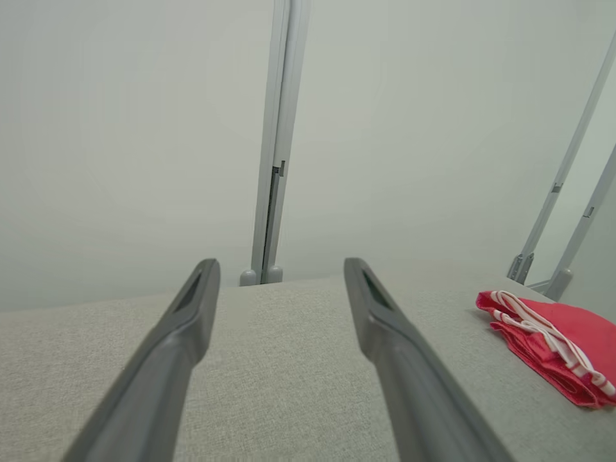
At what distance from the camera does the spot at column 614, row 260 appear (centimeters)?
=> 92.3 cm
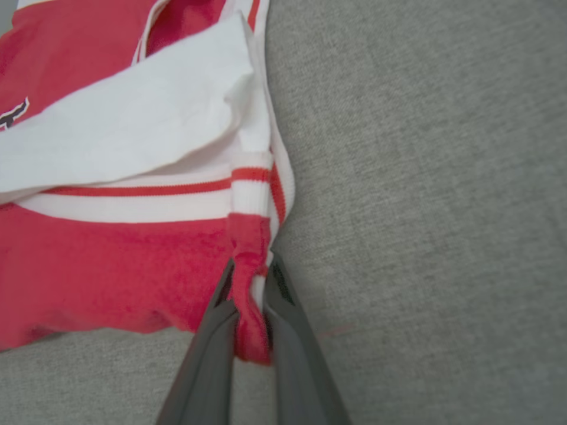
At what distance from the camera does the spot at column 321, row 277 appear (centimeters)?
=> 8.9 cm
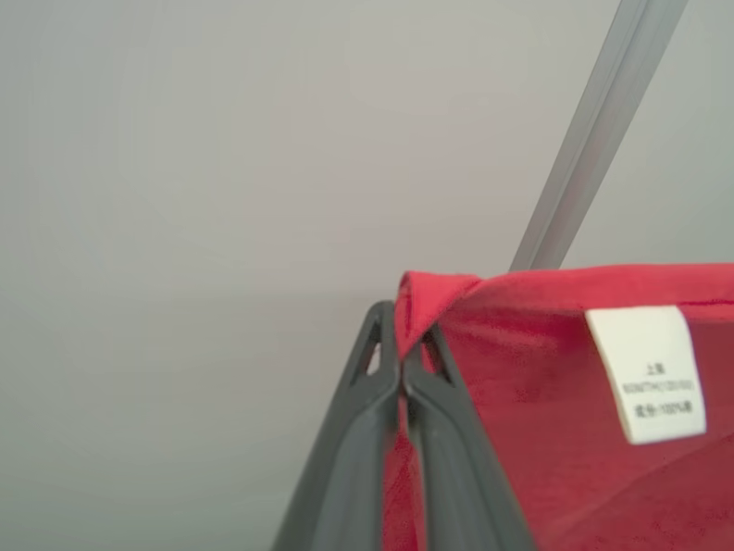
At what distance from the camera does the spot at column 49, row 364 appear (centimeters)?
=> 33.8 cm
